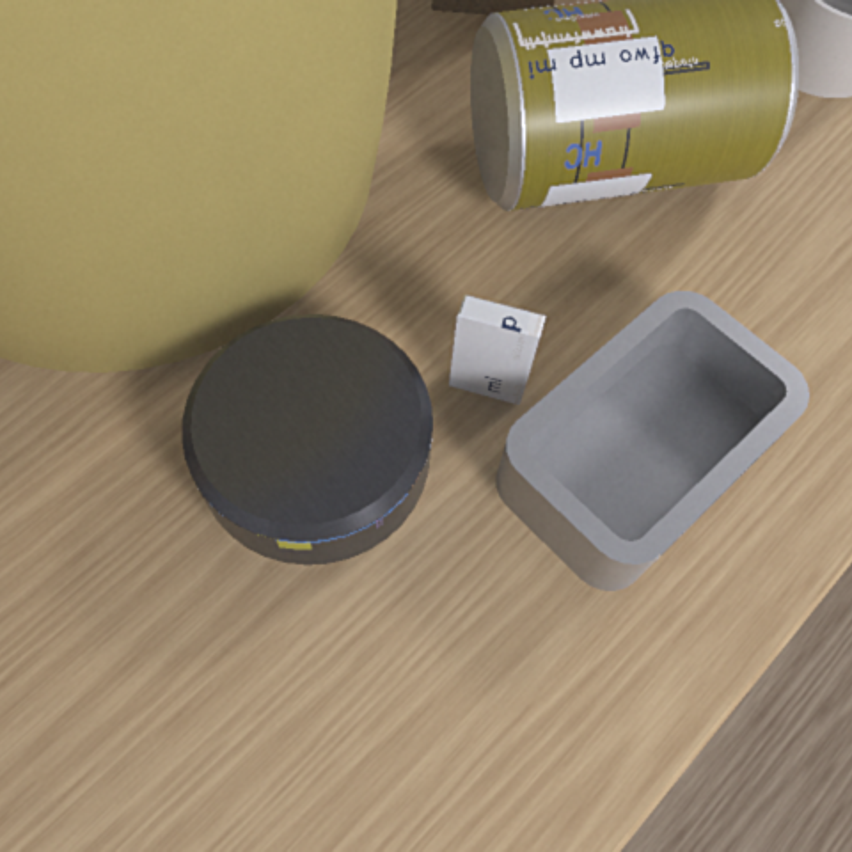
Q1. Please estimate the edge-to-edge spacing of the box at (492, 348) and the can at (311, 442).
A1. 0.6in

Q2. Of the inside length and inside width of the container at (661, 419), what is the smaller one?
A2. 1.9in

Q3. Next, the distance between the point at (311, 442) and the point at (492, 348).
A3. 2.8in

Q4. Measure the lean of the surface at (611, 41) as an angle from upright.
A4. 80°

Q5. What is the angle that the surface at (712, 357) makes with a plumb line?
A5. 0°

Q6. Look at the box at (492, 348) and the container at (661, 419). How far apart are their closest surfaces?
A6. 0.5in

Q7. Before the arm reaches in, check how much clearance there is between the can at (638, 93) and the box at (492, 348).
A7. 2.4in

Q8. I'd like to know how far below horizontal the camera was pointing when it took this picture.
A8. 65°

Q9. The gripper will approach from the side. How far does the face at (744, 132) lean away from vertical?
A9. 19°

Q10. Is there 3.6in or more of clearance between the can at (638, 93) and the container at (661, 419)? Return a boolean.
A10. False

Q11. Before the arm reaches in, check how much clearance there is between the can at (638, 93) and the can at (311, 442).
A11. 3.1in

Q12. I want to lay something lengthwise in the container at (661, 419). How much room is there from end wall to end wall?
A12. 3.3in

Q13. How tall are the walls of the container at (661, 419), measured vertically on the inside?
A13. 1.0in

